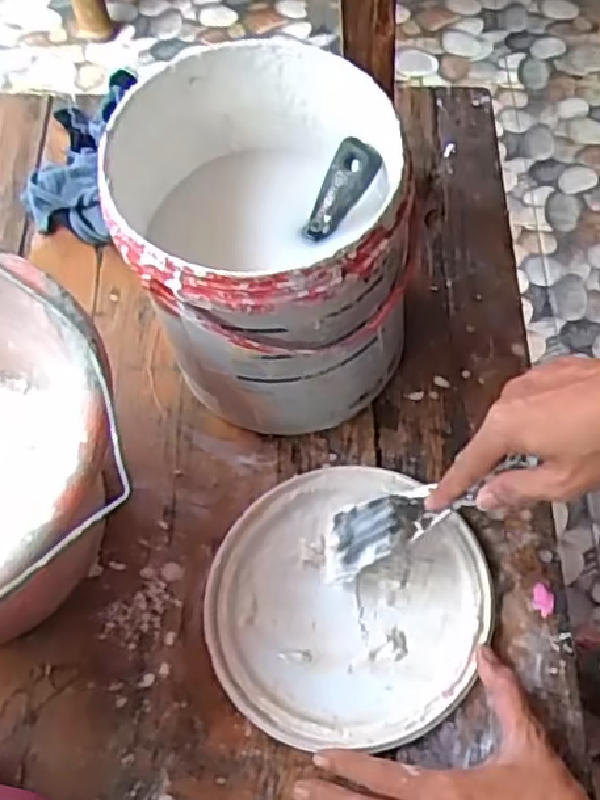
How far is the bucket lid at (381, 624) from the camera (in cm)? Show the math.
Endpoints: (203, 604), (495, 604)
True size ≈ 18.7 cm
Apparent size = 495 - 203 = 292 px
Focal length ≈ 810 px
Distance = focal length · true size / apparent size = 810 · 18.7 / 292 = 51.9 cm
